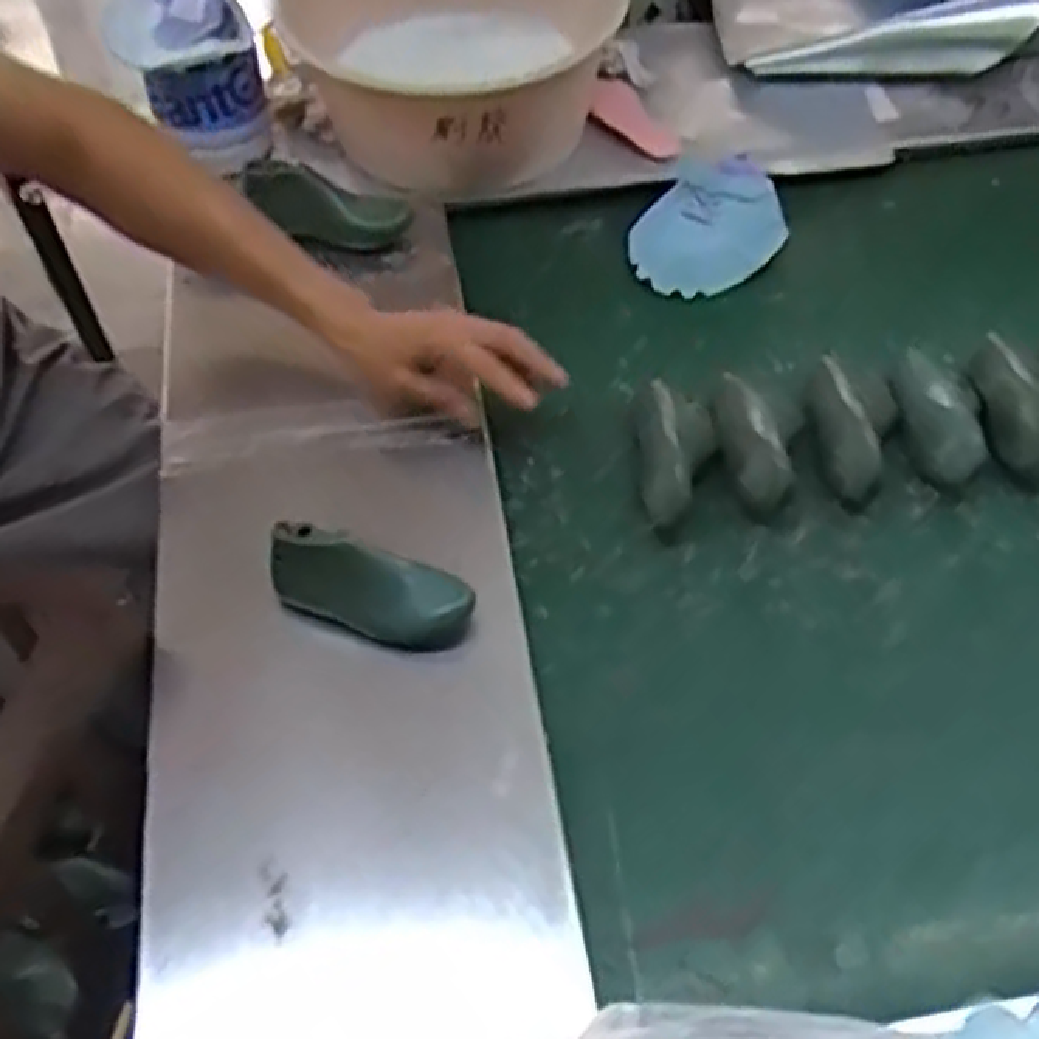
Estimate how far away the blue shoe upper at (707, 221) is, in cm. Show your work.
Edge pixels: (628, 234), (788, 234)
Real size ≈ 13.9 cm
Size in pixels = 788 − 628 = 160 px
Focal length ≈ 1130 px
Distance = focal length × real size / size in pixels = 1130 × 13.9 / 160 = 98.2 cm
